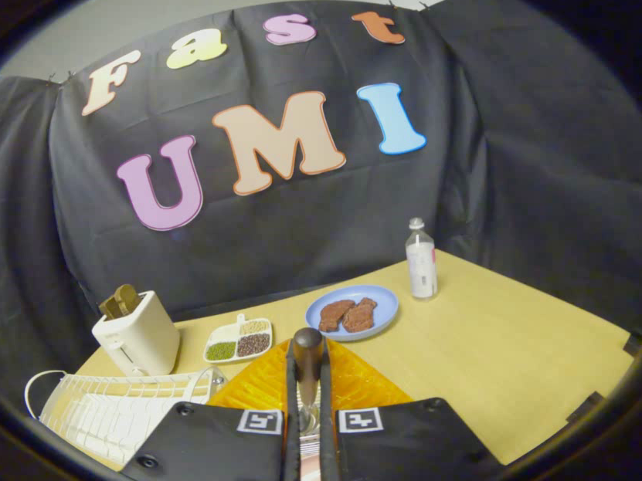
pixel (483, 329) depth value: 36.9 cm
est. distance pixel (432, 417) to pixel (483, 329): 42.5 cm
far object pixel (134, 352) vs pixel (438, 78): pixel (438, 78)
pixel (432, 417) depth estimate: 5.6 cm
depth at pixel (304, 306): 65.9 cm
